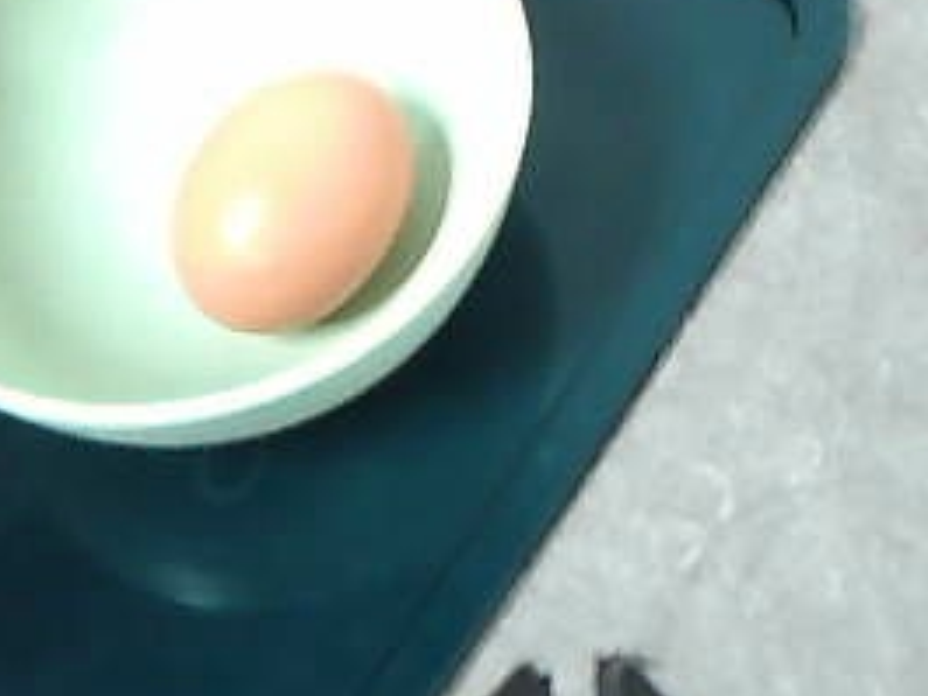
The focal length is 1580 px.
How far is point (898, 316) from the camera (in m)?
0.338
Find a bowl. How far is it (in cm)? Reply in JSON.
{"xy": [29, 68], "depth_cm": 33.4}
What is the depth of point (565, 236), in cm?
34.7
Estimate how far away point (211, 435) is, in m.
0.285
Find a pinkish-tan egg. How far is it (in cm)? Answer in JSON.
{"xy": [302, 180], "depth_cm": 30.3}
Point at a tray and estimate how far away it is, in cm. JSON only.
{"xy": [99, 687], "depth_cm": 30.7}
